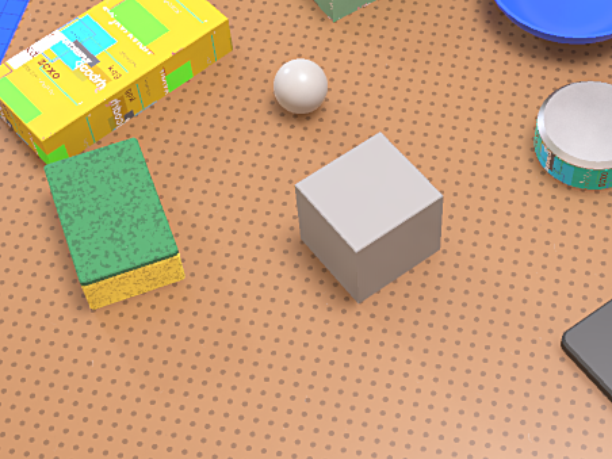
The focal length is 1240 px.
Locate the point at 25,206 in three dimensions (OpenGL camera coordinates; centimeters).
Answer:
(-21.6, 1.8, -95.9)

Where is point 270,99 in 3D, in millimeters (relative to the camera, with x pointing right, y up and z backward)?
(-29, 105, -1004)

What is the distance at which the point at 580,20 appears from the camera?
1.026m

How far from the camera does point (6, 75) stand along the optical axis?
98.2 cm

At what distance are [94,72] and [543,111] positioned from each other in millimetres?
351

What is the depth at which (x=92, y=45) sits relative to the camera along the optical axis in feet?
3.263

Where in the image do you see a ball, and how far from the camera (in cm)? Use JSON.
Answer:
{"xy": [301, 85], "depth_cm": 96.0}

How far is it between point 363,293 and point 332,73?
21.7 cm

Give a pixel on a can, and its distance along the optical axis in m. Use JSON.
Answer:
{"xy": [592, 134], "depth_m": 0.922}

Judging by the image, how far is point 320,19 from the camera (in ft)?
3.441

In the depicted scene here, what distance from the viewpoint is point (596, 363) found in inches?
33.16

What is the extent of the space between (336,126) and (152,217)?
0.176 m

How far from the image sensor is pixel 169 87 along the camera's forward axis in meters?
1.008

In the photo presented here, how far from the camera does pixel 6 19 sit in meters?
1.922

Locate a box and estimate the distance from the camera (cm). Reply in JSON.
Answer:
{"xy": [107, 64], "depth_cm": 98.3}

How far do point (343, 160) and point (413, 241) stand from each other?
0.076 m

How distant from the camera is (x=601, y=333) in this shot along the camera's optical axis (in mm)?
855
